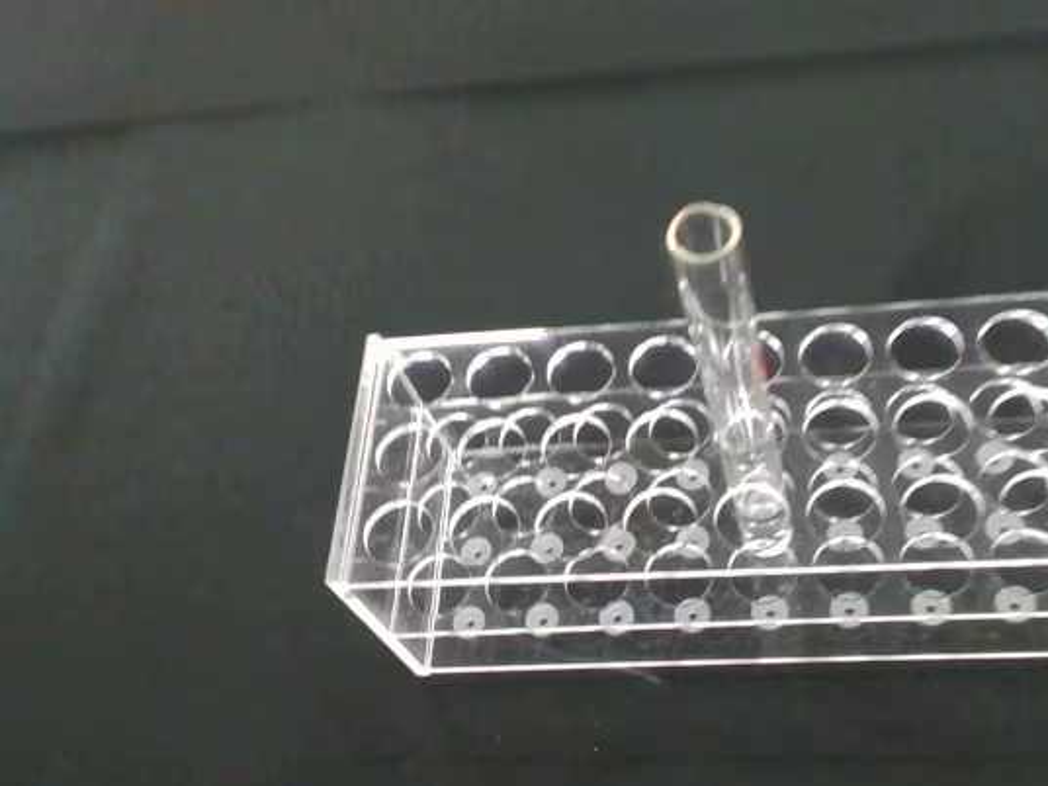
To pick up the test tube, how wide is it across?
0.016 metres.

Looking at this photo, what's the depth of the test tube?
Options: 0.262 metres | 0.549 metres | 1.149 metres
0.262 metres

